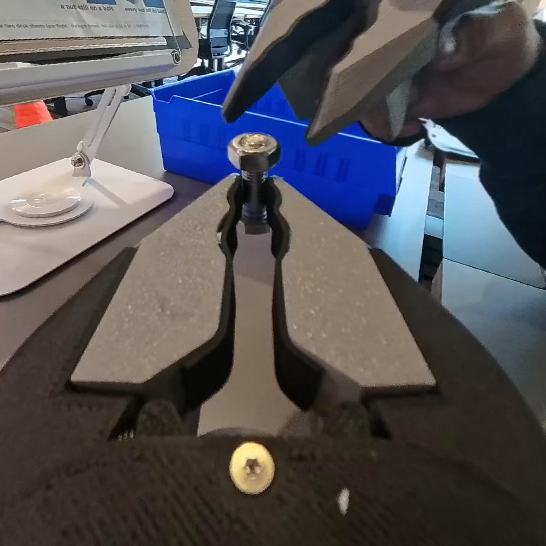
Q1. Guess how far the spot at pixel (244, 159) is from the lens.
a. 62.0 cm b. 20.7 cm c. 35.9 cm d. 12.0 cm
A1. d. 12.0 cm

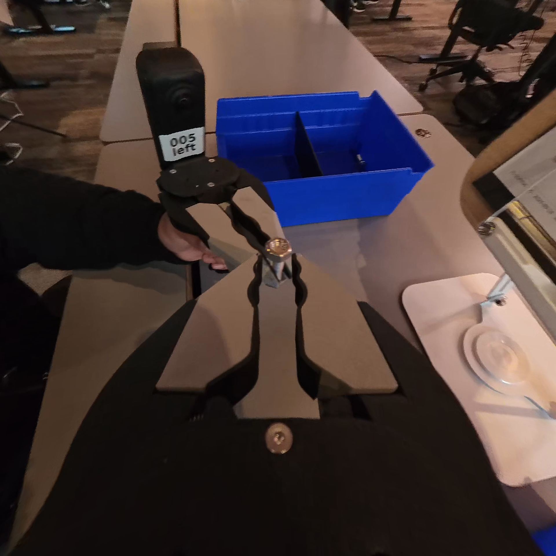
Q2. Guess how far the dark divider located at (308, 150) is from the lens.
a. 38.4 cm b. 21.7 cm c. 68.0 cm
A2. a. 38.4 cm

